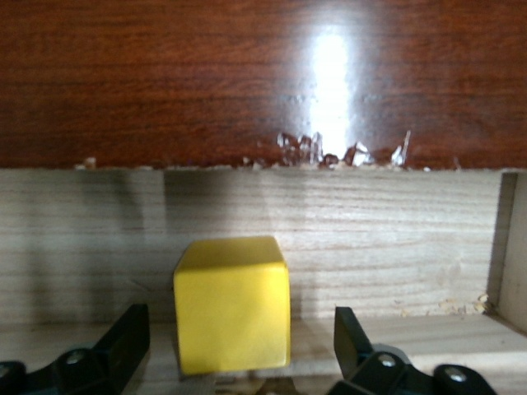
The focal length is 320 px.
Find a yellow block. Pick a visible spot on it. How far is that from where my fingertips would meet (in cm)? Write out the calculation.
Where the fingertips would meet: at (244, 314), depth: about 16.4 cm
Yellow block: at (231, 281), depth: about 13.5 cm
Forward = object depth - fingertip depth = 13.5 - 16.4 = -2.9 cm
Right of the fingertips: about -0.3 cm
Down from the fingertips: about -2.5 cm
Straight-line distance = sqrt(forward^2 + right^2 + down^2) = sqrt((-2.9)^2 + (-0.3)^2 + (-2.5)^2) = 3.8 cm
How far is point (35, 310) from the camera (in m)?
0.179
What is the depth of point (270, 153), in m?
0.092
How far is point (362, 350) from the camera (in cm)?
11.4
